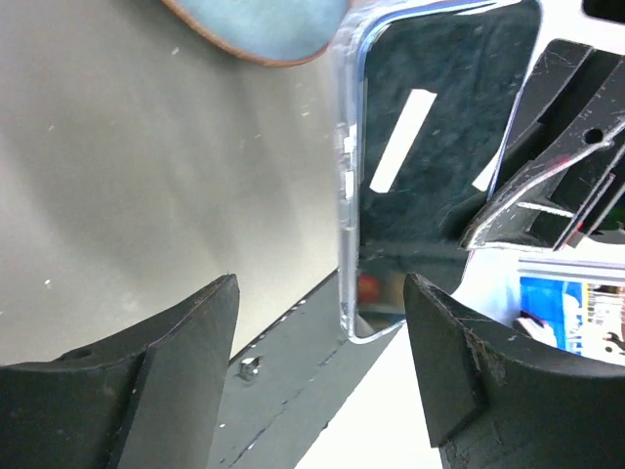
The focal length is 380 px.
- Pixel (x=25, y=153) — depth?
(1) 167 mm
(2) 338 mm
(3) 83 mm
(4) 682 mm
- 1
- Give me the range from the camera to pixel (x=197, y=308).
(1) 67 mm
(2) 42 mm
(3) 107 mm
- 3
- Which lies at a shorter distance from the camera: pixel (x=235, y=156) or pixel (x=515, y=365)?
(1) pixel (x=515, y=365)
(2) pixel (x=235, y=156)
- 1
- Camera distance of pixel (x=429, y=204)?
(1) 158 mm
(2) 84 mm
(3) 299 mm
(4) 44 mm
- 1
- At what distance from the camera does pixel (x=164, y=379) appear?
(1) 82 mm
(2) 14 mm
(3) 46 mm
(4) 26 mm
- 1
- Could you estimate how far pixel (x=516, y=405) is from the camera?
(1) 63 mm
(2) 37 mm
(3) 109 mm
- 1
